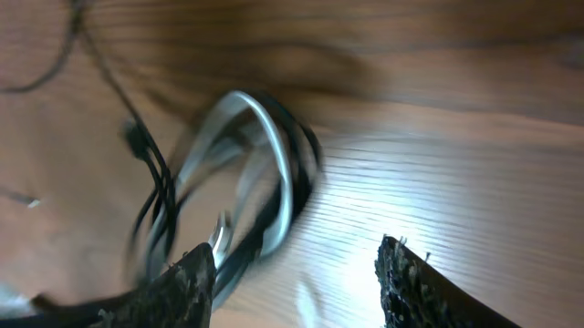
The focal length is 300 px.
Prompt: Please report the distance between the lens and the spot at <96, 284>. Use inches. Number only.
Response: 17.3

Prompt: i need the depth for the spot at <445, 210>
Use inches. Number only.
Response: 6.4

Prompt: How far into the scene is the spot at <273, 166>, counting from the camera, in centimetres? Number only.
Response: 20.9

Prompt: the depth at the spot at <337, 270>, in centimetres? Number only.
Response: 21.2

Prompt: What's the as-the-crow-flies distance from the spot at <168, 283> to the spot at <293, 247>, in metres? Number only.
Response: 0.165

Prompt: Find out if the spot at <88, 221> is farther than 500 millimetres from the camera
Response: nope

